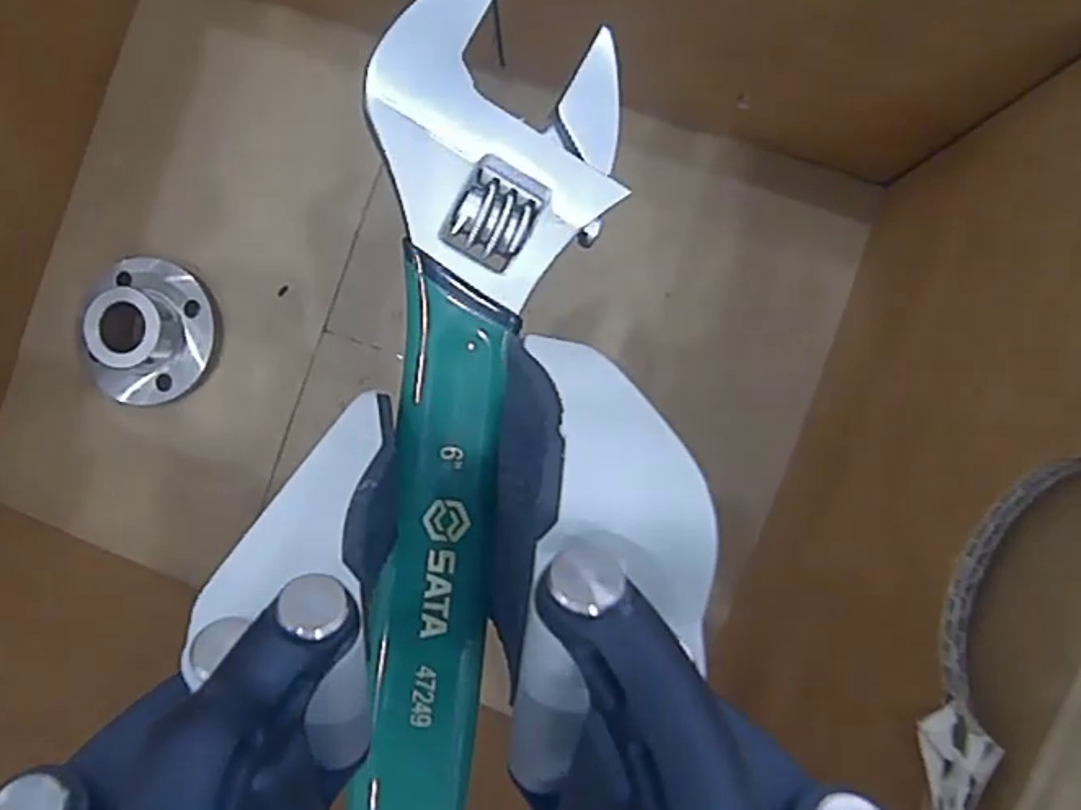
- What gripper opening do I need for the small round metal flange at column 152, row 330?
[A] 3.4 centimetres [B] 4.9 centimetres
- B
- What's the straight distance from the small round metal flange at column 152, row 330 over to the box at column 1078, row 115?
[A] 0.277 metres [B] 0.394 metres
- A
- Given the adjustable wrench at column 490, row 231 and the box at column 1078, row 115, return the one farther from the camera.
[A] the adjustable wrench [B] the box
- B
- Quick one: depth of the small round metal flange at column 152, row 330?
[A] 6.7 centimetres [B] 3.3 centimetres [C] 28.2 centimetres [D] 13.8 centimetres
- C
